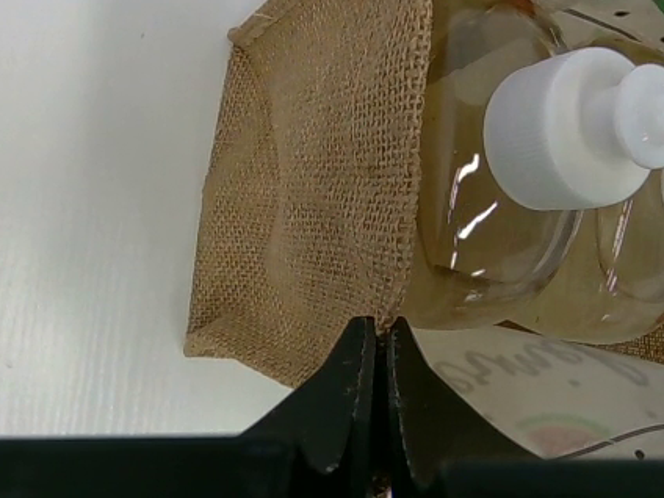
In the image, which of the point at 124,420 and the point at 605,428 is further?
the point at 124,420

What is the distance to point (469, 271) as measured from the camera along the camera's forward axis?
0.140m

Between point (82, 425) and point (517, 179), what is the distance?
0.204 metres

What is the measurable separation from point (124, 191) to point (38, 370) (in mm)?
76

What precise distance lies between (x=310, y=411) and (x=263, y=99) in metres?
0.172

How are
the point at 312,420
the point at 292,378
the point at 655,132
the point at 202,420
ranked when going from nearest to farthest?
the point at 312,420 → the point at 655,132 → the point at 292,378 → the point at 202,420

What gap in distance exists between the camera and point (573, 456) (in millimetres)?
32

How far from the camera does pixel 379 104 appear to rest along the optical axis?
137 millimetres

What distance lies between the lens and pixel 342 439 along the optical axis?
7.7 cm

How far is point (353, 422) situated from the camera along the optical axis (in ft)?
0.276

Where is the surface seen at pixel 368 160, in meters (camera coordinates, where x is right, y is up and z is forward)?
(0.009, 0.020, 0.141)

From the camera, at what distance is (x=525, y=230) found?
13.8 cm

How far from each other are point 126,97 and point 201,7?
51mm

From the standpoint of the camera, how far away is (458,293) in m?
0.145

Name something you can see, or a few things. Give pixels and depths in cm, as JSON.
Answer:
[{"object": "canvas bag", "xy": [306, 191], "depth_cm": 17.7}]

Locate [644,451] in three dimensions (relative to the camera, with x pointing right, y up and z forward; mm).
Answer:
(17, -11, 32)

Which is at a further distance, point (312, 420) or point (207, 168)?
point (207, 168)

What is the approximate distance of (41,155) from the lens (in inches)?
9.50
